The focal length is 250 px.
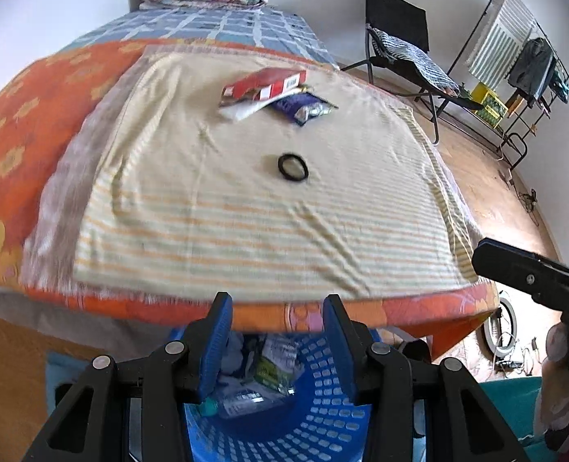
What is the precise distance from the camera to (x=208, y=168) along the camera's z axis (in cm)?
24.3

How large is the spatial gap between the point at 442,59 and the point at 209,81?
2.051m

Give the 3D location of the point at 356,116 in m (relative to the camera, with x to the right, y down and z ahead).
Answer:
(0.130, -0.205, 0.405)

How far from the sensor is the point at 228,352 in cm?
38.5

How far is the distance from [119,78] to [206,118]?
238 millimetres

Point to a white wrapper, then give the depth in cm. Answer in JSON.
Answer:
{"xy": [240, 111], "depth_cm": 28.8}

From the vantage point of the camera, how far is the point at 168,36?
0.532 metres

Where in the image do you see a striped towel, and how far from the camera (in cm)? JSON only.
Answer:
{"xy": [233, 223], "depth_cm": 22.2}

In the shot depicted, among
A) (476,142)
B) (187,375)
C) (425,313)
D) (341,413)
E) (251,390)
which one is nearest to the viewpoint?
(187,375)

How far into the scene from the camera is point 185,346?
7.4 centimetres

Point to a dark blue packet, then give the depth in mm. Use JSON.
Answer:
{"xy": [303, 107], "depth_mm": 320}

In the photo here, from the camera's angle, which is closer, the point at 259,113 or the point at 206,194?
the point at 206,194

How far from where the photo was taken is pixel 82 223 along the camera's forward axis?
0.537ft

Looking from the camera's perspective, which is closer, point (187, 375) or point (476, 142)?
point (187, 375)

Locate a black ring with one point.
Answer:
(294,167)

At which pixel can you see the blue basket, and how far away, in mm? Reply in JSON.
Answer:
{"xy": [316, 440], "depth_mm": 250}

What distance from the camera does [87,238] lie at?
164mm

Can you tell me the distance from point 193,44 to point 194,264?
0.556 metres

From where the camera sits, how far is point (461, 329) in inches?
15.80

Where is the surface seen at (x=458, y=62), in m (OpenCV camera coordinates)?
(1.325, -1.274, 1.242)

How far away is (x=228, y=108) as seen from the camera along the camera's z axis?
0.956 feet

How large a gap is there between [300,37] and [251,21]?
0.902 ft
